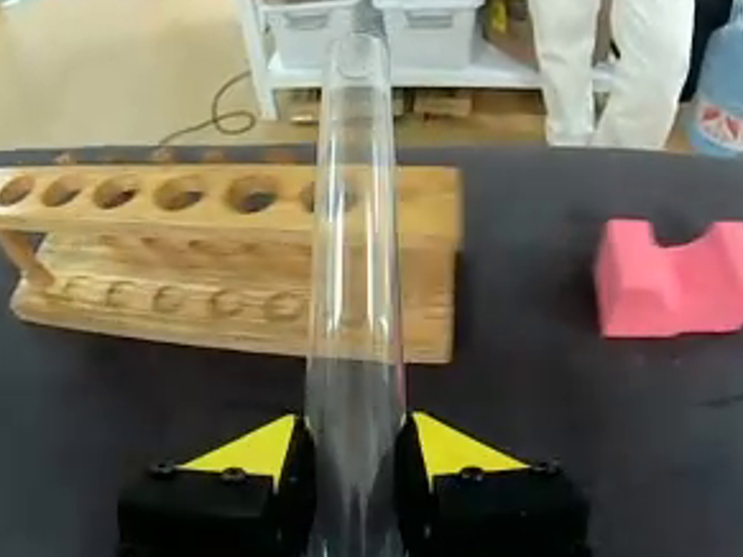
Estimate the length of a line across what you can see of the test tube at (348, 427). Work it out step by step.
True size ≈ 1.9 cm
Endpoints: (307, 427), (402, 427)
Size in pixels = 402 - 307 = 95 px
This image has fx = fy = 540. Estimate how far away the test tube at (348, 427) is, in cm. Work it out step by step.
Distance from the camera = focal length · true size / size in pixels = 540 · 1.9 / 95 = 10.8 cm
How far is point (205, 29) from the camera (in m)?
2.229
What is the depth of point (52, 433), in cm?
21.4
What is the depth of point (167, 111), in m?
1.808
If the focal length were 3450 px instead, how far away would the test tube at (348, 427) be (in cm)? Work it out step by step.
Distance from the camera = focal length · true size / size in pixels = 3450 · 1.9 / 95 = 69.0 cm
